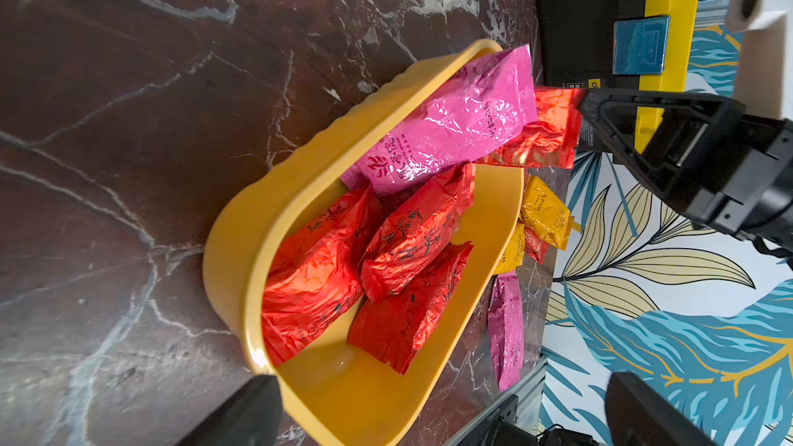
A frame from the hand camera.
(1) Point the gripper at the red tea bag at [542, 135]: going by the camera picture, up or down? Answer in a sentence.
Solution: Head up to aim at the red tea bag at [542, 135].
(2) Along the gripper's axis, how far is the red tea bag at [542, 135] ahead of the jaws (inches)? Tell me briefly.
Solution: Still 6.9 in.
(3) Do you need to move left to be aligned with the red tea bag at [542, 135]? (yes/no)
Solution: No.
